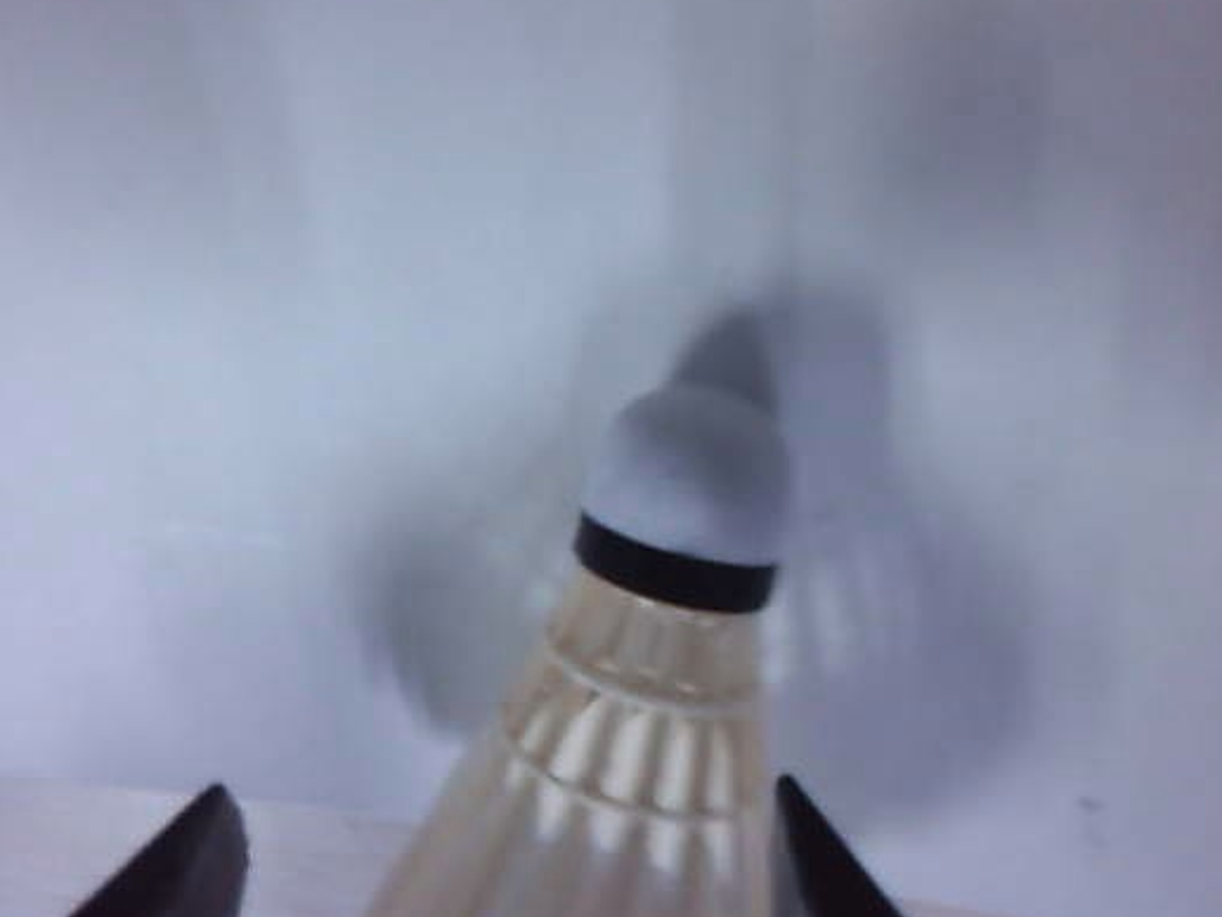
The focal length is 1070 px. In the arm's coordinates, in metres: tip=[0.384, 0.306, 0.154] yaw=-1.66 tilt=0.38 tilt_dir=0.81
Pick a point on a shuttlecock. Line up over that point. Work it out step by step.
Shuttlecock: pixel (603, 816)
Spot straight below the gripper: (609, 640)
Offset right in the image ≈ 0.002 m
Offset up in the image ≈ -0.018 m
Image right, in the arm's axes = (cos(yaw), sin(yaw)) = (cos(-1.66), sin(-1.66)) = (-0.089, -0.996)
Image up, in the arm's axes = (-sin(yaw), cos(yaw)) = (0.996, -0.089)
Move = offset right × image right + offset up × image up = 0.002 × (-0.089, -0.996) + (-0.018) × (0.996, -0.089) = (-0.018, 0.000) m
New position = tip + move = (0.384, 0.306) + (-0.018, 0.000) = (0.366, 0.306) m
Distance to move = √((-0.018)² + 0.000²) = 0.018 m
Lined up to begin with (within 0.02 m)? 0.018 < 0.02, so yes
